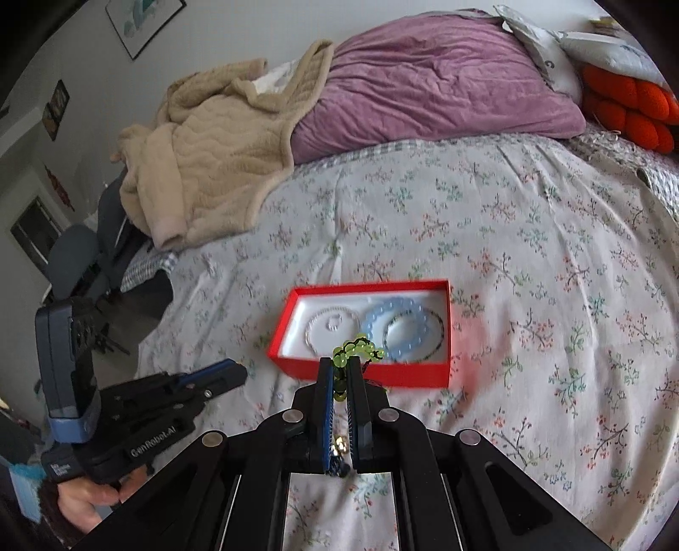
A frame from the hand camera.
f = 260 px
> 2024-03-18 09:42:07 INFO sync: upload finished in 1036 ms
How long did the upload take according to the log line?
The upload took 1036 ms.
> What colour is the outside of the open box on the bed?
Red
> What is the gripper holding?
A string of green beads
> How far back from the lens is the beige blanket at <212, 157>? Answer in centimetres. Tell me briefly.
Around 65.1 centimeters.
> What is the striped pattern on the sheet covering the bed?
The sheet isn't striped; it has a floral pattern of small sprigs.
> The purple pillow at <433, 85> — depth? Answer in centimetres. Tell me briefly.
Approximately 44.0 centimeters.
